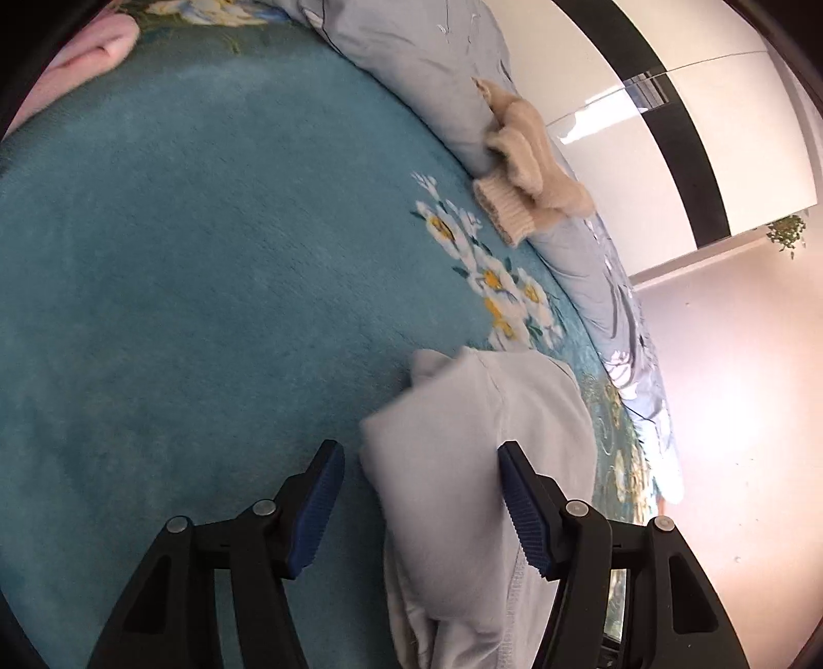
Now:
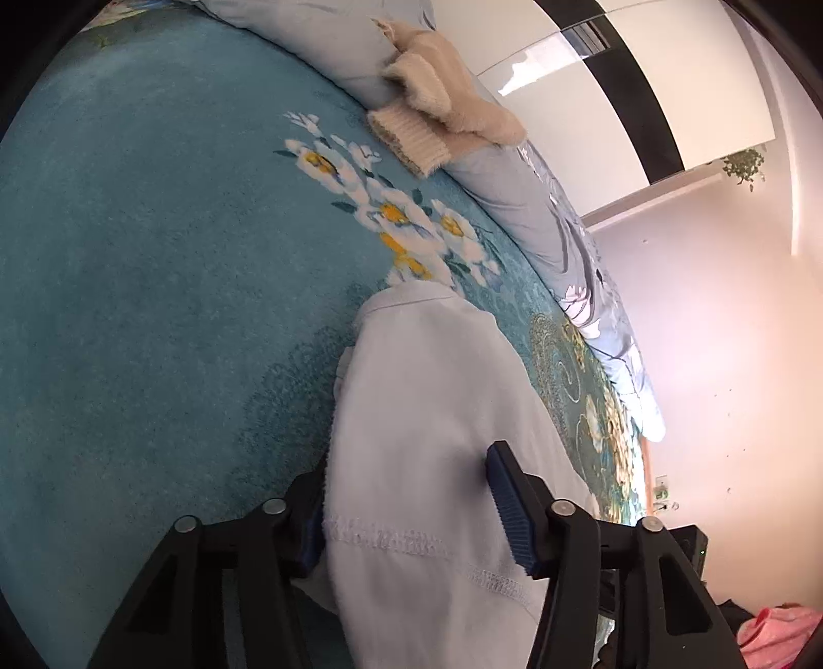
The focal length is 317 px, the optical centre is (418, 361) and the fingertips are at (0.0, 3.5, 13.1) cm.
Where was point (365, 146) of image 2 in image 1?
[470, 213]
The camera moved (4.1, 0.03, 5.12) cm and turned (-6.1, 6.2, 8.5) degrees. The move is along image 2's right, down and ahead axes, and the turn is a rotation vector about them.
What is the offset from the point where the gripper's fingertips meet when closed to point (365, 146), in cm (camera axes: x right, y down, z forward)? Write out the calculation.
In image 1: (470, 213)
Lens distortion: too large to triangulate
Depth: about 21.3 cm
Right of the camera: about -4.3 cm
Down from the camera: about -17.6 cm
Offset = (right, down, depth) - fingertips = (-4.3, -17.6, 21.3) - (0.0, 3.5, 13.1) = (-4.3, -21.1, 8.2) cm
Would the fingertips close on that exact spot? no
